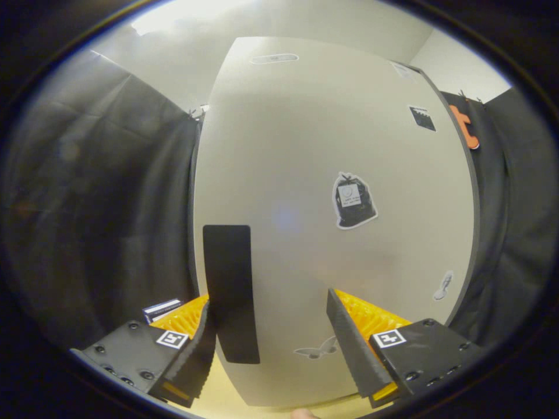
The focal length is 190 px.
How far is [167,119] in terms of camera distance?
2.558ft

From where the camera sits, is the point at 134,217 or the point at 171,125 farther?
the point at 171,125

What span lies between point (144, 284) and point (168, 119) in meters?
0.924

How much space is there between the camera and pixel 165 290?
680mm

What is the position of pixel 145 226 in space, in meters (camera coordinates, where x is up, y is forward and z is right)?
(-0.073, 0.663, -0.570)

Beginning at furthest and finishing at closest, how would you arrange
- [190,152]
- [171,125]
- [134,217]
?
[190,152]
[171,125]
[134,217]

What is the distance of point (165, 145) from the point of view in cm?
78.3

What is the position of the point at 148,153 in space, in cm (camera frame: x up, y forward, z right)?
(29.9, 69.3, -60.1)

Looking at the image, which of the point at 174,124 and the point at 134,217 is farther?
the point at 174,124

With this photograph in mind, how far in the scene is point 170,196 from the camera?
0.816 metres

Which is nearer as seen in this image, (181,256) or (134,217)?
(134,217)

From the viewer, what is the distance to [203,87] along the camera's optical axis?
1.723 meters

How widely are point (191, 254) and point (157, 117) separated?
32.59 inches

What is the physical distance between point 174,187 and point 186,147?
28.7 centimetres

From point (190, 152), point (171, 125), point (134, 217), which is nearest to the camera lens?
point (134, 217)

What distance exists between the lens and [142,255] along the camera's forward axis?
623 millimetres

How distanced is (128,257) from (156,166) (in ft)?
1.576

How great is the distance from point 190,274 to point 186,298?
14.3 cm

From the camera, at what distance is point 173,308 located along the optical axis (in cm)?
44.8

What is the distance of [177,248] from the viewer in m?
0.809

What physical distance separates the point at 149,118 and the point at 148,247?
0.690 metres

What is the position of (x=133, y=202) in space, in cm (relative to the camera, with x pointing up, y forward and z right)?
(4.2, 61.6, -60.2)

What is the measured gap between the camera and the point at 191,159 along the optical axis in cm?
96.4
